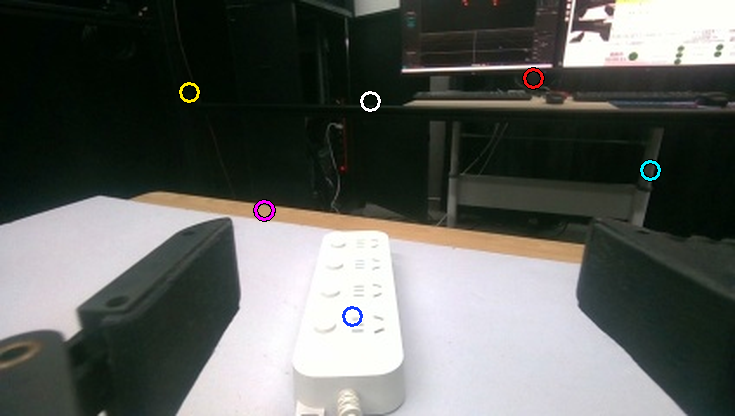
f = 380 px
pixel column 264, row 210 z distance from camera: 0.60 meters
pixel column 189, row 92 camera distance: 1.56 meters
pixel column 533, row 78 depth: 1.60 meters
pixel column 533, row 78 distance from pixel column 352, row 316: 1.64 meters
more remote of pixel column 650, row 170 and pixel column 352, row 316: Pixel column 650, row 170
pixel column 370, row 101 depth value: 2.26 meters
